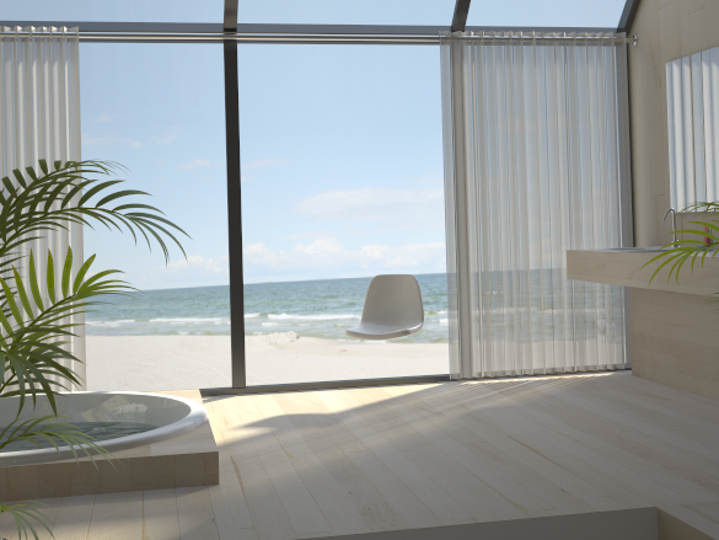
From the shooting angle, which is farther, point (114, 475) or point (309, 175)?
point (309, 175)

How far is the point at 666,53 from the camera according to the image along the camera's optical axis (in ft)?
20.5

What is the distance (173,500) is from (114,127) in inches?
505

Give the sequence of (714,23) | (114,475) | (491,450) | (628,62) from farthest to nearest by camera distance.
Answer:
(628,62) → (714,23) → (491,450) → (114,475)

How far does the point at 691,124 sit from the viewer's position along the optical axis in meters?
5.95

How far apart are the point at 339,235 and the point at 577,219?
10.2m

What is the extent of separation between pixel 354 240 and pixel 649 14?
10528mm

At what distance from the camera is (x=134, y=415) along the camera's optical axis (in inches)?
215

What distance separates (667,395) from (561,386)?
0.65m

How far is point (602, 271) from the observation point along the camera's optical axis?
236 inches

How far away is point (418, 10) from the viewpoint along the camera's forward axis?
1659 cm

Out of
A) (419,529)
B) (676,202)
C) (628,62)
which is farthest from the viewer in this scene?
(628,62)

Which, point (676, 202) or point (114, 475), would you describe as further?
point (676, 202)

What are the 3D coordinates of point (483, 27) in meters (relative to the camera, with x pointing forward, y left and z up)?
(6.60, -0.76, 1.49)

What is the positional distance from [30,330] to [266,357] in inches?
565

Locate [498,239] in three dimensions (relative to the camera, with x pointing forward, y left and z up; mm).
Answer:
(6503, -833, 185)

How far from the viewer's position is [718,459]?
4.30 m

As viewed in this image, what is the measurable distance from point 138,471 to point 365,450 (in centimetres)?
102

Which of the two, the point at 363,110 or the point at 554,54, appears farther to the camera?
the point at 363,110

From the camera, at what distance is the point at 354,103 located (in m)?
16.7

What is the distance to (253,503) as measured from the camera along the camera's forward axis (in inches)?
153

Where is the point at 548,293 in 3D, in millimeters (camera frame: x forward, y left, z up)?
(6579, -1146, -140)

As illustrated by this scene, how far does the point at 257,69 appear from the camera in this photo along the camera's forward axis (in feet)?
54.2
